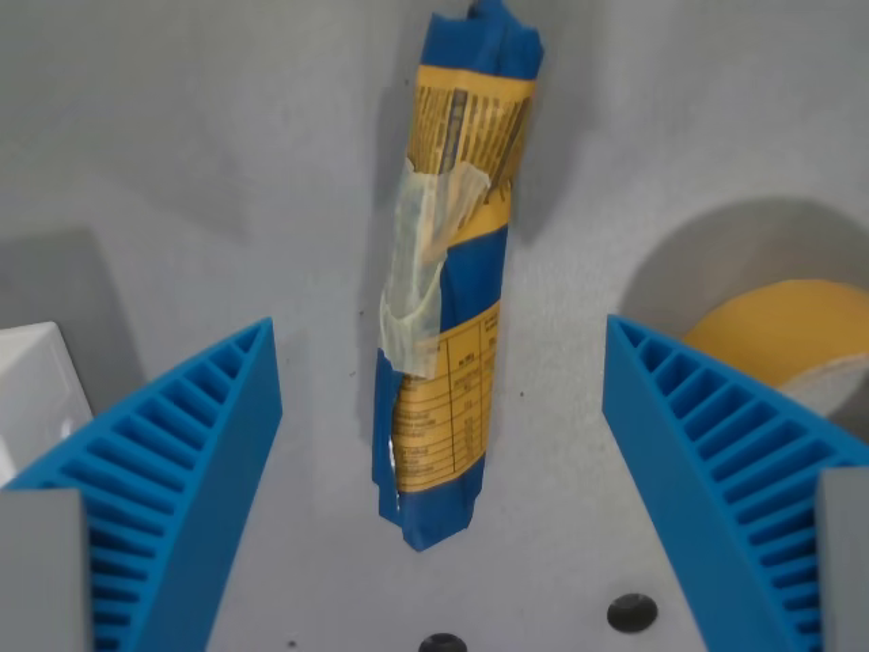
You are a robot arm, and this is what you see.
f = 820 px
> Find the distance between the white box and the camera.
Looks like 23.9 cm.
